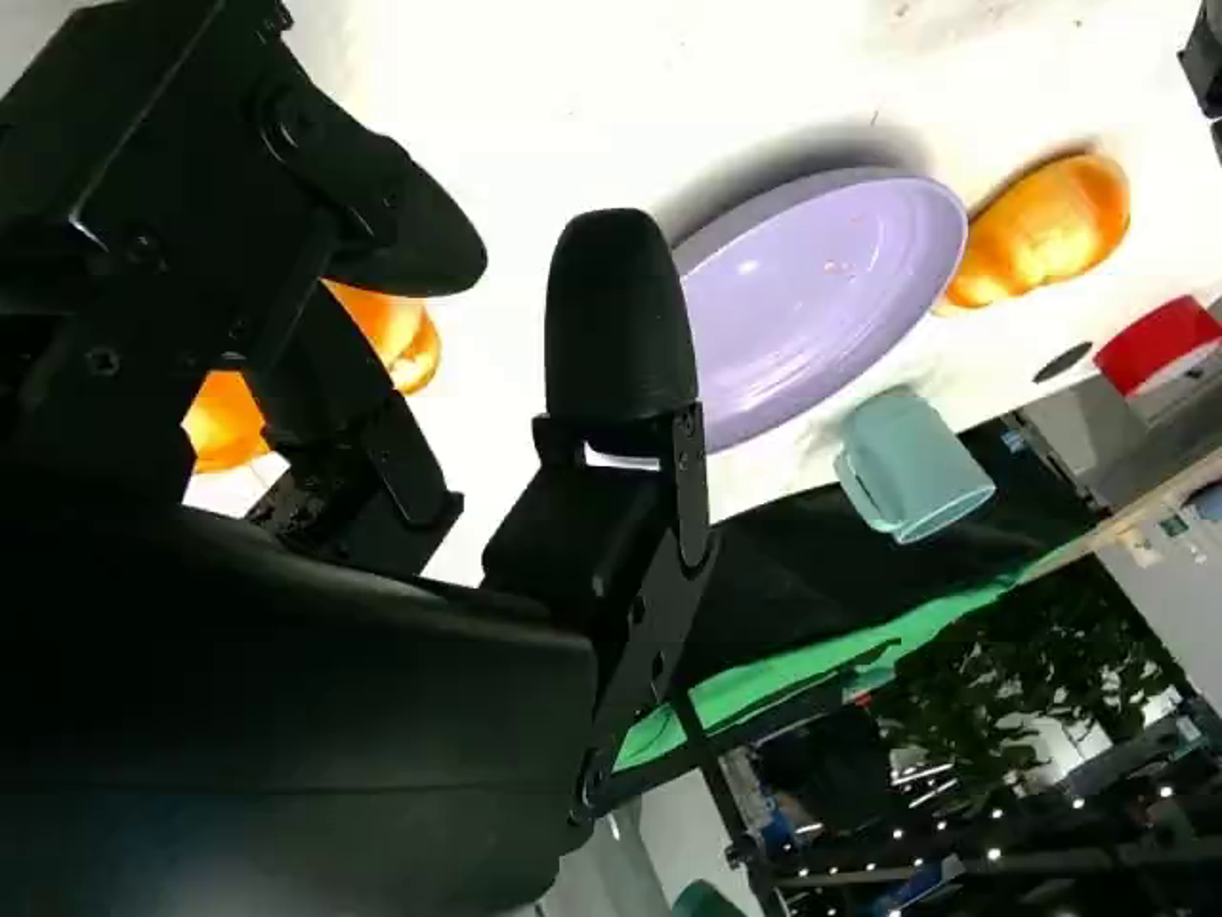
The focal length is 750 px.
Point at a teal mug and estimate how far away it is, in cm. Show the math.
Position in the image: (905, 469)
Edges: (855, 409), (947, 524)
Span in pixels = √((947 - 855)² + (524 - 409)²) = 147 px
Actual span ≈ 10.6 cm
Distance from the camera = focal length · actual span / span in pixels = 750 · 10.6 / 147 = 54.1 cm
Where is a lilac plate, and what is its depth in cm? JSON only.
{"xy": [808, 281], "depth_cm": 35.2}
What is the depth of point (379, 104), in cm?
18.7
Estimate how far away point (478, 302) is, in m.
0.27
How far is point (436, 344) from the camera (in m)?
0.25
